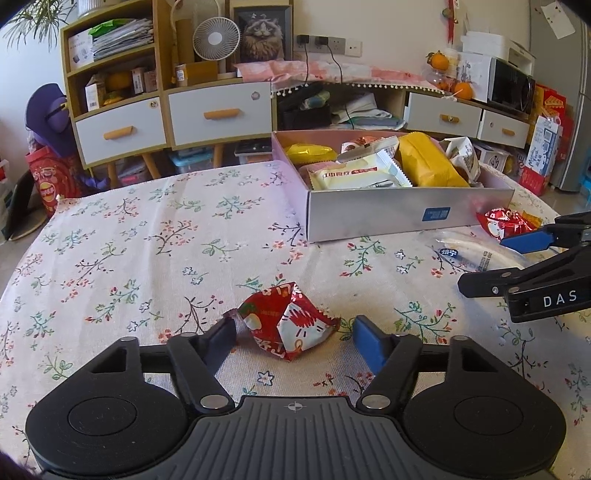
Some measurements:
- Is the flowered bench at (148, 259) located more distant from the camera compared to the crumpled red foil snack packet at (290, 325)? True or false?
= True.
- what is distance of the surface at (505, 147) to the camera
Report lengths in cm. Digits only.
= 118.9
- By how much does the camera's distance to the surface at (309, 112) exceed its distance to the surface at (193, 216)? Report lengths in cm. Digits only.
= 64.8
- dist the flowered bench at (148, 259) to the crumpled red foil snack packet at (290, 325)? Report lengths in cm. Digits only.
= 15.8
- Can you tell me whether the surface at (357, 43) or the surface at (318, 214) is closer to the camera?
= surface at (318, 214)
